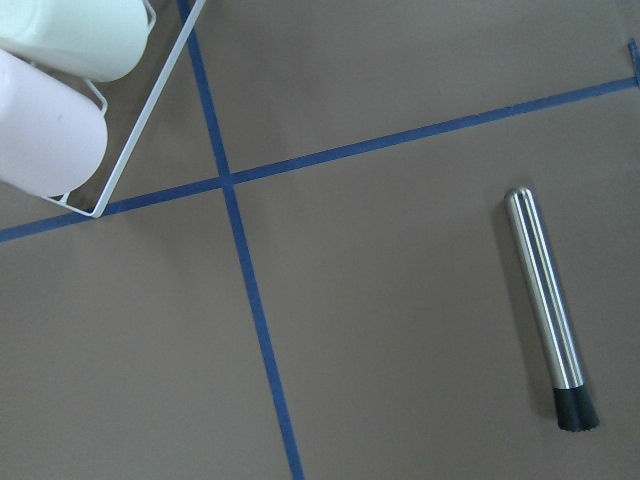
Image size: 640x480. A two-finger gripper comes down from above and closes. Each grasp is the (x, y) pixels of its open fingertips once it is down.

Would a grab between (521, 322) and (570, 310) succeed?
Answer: Yes

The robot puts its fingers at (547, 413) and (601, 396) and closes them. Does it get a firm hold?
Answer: No

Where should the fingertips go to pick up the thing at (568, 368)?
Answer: [[517, 310], [568, 299]]

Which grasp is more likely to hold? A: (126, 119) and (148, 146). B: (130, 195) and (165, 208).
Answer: A

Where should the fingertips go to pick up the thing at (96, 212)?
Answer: [[120, 135], [147, 147]]

